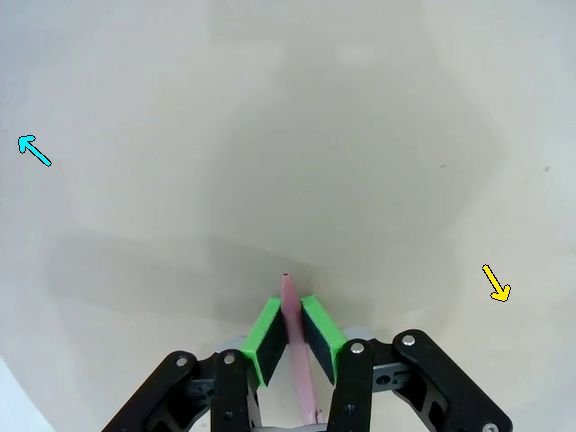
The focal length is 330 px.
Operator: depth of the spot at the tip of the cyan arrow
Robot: 0.127 m
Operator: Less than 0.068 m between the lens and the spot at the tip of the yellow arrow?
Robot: No
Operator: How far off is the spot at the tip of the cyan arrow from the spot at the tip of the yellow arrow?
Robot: 0.272 m
